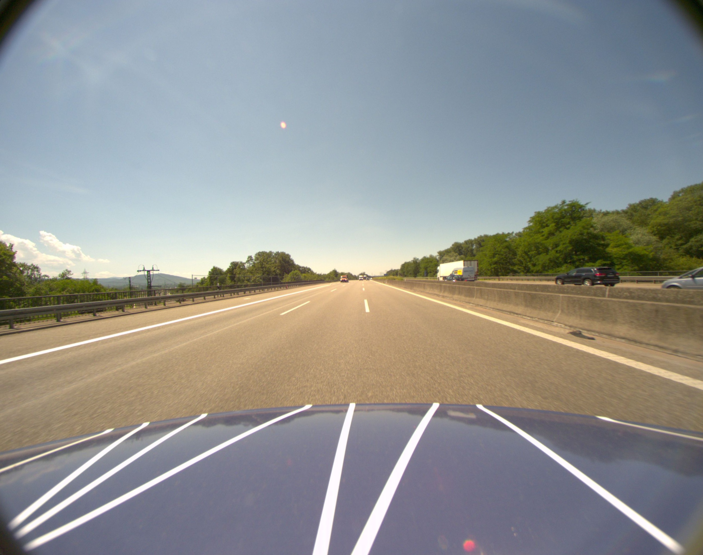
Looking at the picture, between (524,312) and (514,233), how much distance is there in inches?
2283

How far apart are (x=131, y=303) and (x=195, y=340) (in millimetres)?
8976

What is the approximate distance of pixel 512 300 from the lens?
8.99 metres

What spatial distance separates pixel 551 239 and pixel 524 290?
39052 millimetres

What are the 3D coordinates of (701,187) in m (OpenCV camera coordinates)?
(77.54, -20.49, 54.85)

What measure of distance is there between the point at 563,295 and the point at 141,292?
2207 centimetres

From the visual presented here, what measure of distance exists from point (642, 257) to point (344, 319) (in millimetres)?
49505

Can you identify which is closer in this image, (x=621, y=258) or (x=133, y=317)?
(x=133, y=317)

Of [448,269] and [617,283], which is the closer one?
[617,283]

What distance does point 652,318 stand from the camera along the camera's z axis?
184 inches

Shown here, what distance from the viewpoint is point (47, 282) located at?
55283mm

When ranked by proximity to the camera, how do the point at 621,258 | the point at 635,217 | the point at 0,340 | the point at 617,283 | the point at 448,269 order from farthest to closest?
the point at 635,217 > the point at 448,269 > the point at 621,258 > the point at 617,283 > the point at 0,340

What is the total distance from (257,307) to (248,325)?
19.8 feet

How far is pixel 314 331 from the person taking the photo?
7.78m

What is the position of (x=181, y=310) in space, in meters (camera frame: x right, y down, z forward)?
(-9.88, 1.76, 14.22)

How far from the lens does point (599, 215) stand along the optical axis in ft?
162

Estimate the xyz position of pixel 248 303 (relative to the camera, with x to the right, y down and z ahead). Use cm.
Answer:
(-728, 164, 1716)

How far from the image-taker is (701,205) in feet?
175

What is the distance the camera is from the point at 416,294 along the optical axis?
806 inches

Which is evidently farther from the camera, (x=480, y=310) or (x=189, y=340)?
(x=480, y=310)

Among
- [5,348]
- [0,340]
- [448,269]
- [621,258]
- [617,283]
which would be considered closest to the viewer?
[5,348]

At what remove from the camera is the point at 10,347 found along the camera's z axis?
6871mm

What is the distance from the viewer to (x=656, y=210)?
2418 inches
